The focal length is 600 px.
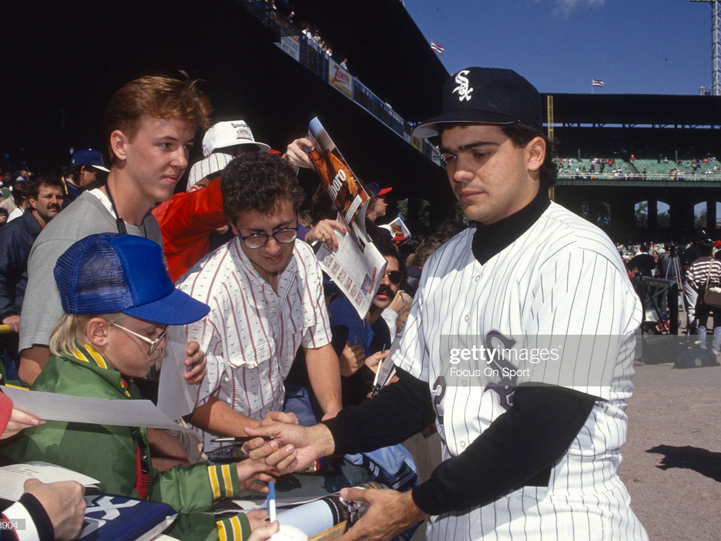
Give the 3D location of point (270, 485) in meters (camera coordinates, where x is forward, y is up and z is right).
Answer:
(1.60, -0.57, -0.24)

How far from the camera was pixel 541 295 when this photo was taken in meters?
1.48

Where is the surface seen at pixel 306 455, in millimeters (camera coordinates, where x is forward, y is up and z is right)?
(2015, -615, -179)

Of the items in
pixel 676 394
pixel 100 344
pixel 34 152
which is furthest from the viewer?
pixel 34 152

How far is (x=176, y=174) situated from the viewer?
2.39m

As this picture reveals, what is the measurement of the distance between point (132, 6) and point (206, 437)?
768 cm

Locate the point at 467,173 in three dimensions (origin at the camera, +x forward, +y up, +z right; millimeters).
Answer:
(1708, 275, 303)

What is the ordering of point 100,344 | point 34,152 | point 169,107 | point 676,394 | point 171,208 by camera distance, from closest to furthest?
point 100,344 < point 169,107 < point 171,208 < point 676,394 < point 34,152

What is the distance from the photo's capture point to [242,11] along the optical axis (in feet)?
28.9

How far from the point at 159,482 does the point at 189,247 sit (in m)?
1.53

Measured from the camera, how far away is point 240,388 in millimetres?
2290

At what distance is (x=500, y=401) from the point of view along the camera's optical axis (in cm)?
154

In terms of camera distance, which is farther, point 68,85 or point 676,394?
point 68,85

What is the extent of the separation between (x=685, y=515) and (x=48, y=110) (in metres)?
11.1

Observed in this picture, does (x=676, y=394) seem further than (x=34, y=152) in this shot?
No

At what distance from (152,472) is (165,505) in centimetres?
46

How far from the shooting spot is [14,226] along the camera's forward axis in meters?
4.61

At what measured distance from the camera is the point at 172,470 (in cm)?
182

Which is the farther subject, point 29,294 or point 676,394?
point 676,394

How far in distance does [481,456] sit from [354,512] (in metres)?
0.66

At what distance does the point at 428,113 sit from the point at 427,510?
1403 inches

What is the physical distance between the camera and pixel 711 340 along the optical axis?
10883mm

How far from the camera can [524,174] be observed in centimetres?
170
